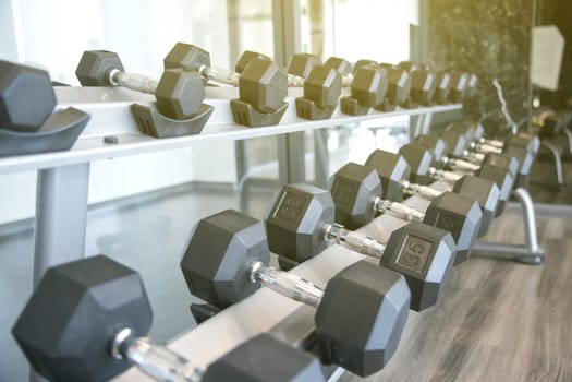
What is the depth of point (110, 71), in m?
0.758
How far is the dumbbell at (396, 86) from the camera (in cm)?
159.9
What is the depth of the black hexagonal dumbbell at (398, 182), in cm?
137.5
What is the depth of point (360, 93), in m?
1.405
